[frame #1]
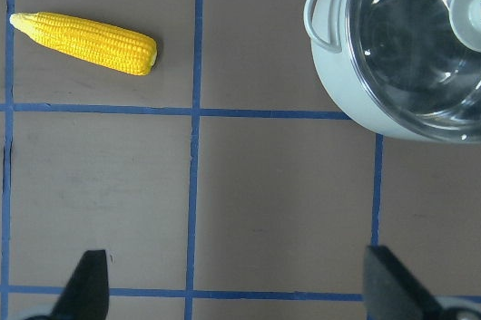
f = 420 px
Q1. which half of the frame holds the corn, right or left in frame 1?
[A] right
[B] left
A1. [B]

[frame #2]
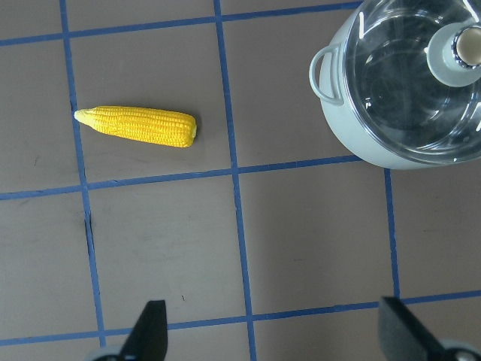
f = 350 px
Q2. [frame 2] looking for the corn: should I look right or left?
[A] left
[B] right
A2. [A]

